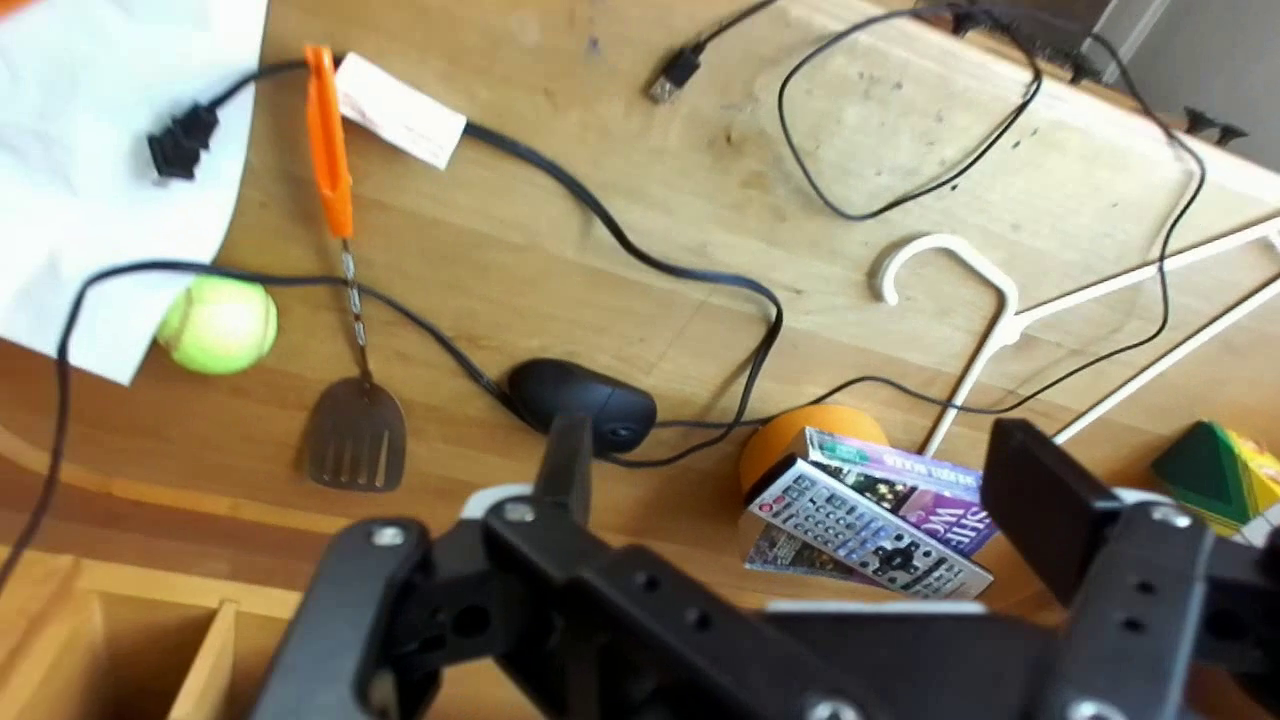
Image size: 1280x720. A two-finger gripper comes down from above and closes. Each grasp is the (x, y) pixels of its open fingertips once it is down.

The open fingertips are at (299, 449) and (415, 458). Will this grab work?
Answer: Yes

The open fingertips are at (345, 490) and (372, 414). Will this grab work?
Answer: No

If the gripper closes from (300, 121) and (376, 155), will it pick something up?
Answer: Yes

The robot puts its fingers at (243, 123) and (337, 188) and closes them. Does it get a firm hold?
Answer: No

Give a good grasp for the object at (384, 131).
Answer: [[290, 101], [383, 166]]

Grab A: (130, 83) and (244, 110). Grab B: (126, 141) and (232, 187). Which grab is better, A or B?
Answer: B

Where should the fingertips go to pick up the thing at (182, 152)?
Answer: [[139, 106], [233, 156]]

